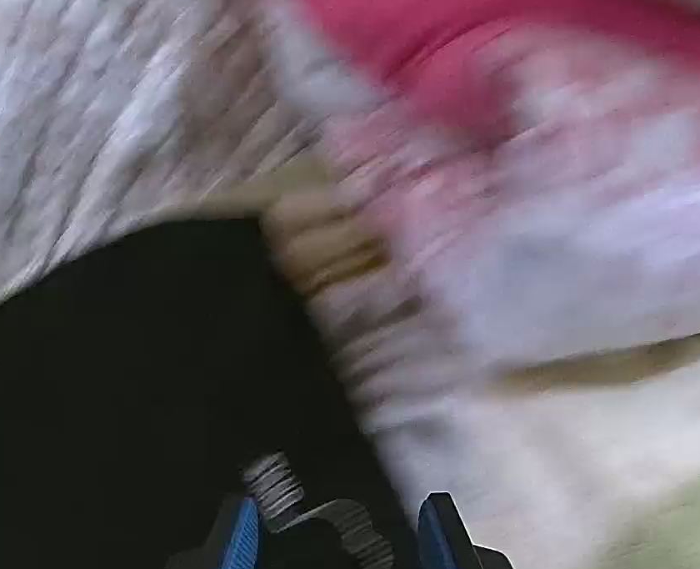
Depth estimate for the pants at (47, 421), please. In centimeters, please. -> Approximately 23.2 centimetres.
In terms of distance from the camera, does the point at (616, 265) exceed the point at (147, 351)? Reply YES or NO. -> NO.
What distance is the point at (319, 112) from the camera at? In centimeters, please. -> Approximately 44.3 centimetres.
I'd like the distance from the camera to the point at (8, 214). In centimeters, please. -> Approximately 40.8 centimetres.
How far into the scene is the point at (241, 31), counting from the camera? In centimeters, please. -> Approximately 43.0 centimetres.
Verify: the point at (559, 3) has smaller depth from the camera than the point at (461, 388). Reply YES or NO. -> YES.
